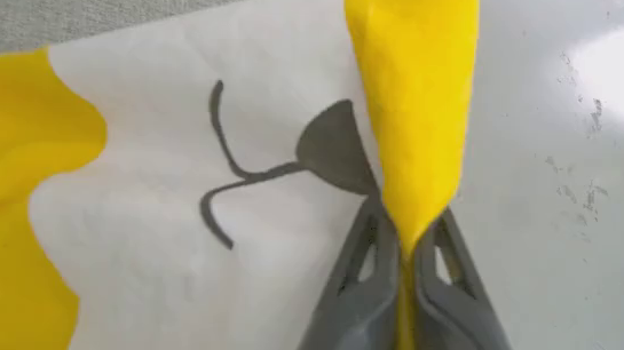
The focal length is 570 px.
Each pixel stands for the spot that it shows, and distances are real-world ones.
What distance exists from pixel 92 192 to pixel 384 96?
0.066m

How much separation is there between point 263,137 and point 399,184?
0.102ft

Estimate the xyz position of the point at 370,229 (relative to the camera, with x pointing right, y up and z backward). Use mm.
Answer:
(10, -9, -94)

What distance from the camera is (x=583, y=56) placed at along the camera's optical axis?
3.710ft

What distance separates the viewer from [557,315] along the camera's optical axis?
931mm

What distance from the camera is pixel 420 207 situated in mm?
90

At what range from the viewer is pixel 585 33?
115.3 cm

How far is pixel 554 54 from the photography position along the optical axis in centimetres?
107.7

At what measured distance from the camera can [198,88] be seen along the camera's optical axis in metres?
0.115

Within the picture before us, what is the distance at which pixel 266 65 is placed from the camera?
0.109m

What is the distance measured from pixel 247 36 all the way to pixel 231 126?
0.059ft

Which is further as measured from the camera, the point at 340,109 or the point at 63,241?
the point at 63,241

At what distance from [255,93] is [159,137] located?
0.025 m

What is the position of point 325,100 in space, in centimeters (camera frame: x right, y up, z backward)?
(0.3, 1.4, -10.4)

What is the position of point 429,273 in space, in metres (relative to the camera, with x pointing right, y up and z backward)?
(0.017, -0.015, -0.082)

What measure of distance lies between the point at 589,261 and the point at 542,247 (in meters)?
0.133

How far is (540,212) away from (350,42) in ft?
3.129

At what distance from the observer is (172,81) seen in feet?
0.385

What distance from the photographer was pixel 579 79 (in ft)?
3.622
